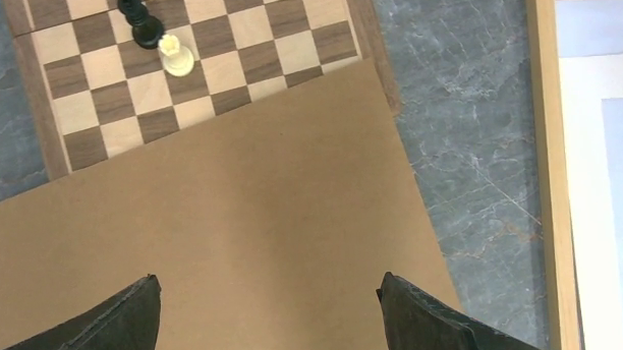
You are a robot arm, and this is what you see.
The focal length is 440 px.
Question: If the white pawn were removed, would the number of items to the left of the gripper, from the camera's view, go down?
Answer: yes

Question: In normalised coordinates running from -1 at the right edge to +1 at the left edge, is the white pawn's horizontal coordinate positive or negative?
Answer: positive

